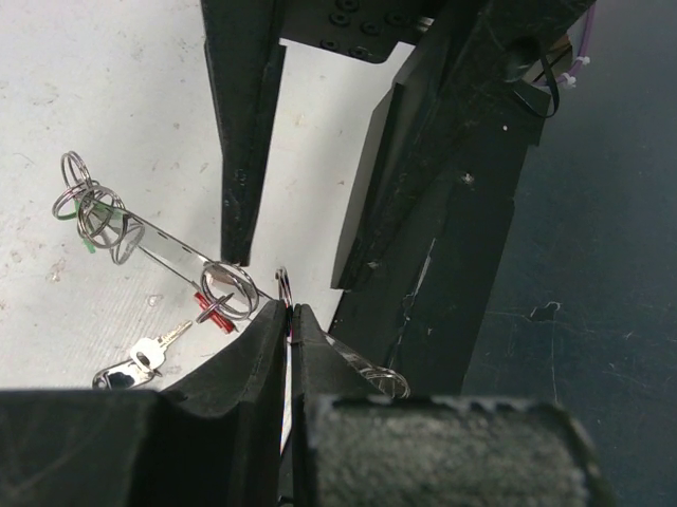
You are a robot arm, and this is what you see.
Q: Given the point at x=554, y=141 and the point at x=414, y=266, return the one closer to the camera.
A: The point at x=414, y=266.
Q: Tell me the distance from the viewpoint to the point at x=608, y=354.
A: 18.6 in.
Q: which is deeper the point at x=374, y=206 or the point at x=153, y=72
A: The point at x=153, y=72.
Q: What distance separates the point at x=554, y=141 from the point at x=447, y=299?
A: 8.5 in.
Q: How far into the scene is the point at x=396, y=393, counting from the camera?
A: 15.8 in.
